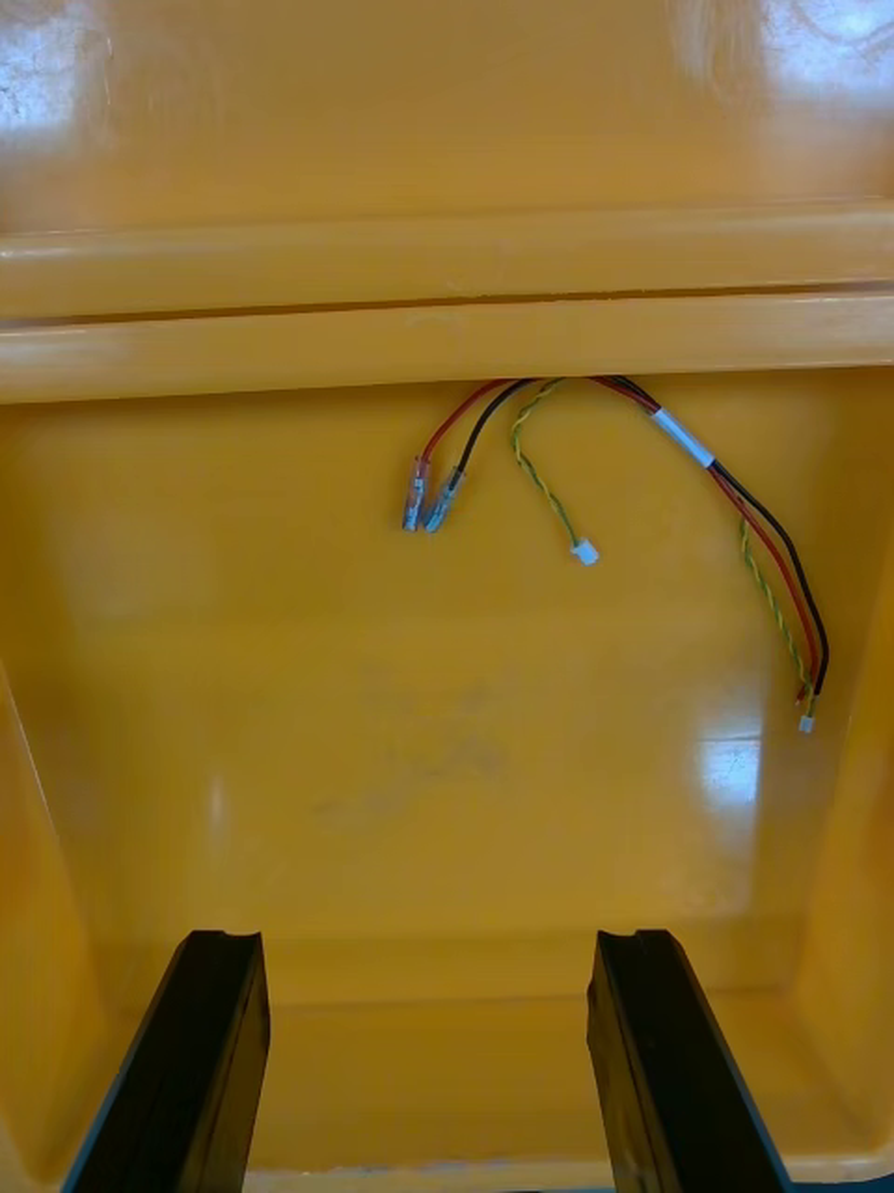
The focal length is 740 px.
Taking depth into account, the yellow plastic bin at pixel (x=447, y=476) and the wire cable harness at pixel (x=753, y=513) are 3.9in apart.
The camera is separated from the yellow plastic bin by 8.9in.
